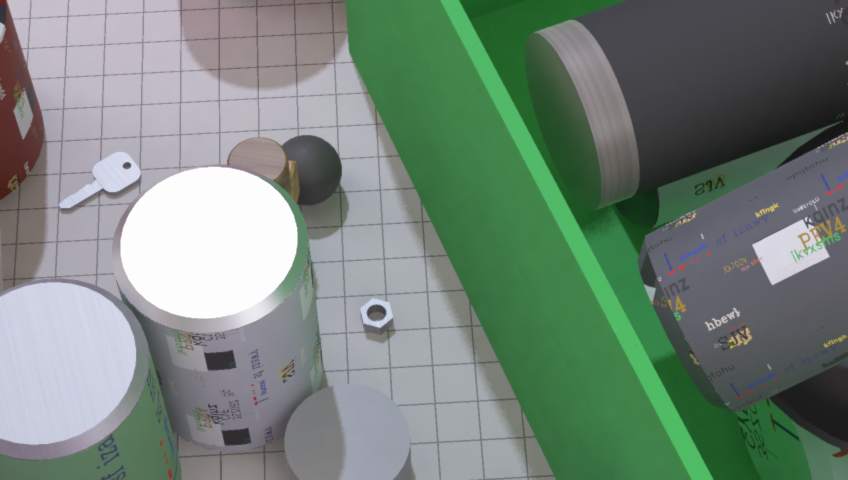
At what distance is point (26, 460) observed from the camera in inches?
26.72

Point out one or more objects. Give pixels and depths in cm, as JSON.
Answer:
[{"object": "ball", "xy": [314, 168], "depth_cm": 83.3}, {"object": "key", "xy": [107, 180], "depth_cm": 86.1}]

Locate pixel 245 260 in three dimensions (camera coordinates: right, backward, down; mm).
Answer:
(-66, -715, 8)

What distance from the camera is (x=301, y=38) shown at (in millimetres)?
906

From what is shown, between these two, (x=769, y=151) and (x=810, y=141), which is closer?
(x=810, y=141)

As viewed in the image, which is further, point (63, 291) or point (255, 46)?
point (255, 46)

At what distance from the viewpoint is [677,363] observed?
811 mm

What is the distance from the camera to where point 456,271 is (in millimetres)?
836

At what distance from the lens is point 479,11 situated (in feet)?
2.969

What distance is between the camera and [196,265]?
28.10 inches

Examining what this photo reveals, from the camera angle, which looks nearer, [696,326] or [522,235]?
[696,326]

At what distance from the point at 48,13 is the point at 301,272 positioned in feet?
0.878

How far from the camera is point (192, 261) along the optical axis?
715 mm

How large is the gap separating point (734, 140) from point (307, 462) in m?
0.210

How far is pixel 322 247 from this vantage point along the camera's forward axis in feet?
2.775

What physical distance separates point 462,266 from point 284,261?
0.127 meters

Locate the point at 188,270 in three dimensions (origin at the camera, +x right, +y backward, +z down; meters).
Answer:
(-0.087, -0.713, 0.011)

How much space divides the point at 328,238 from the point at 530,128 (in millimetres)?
107
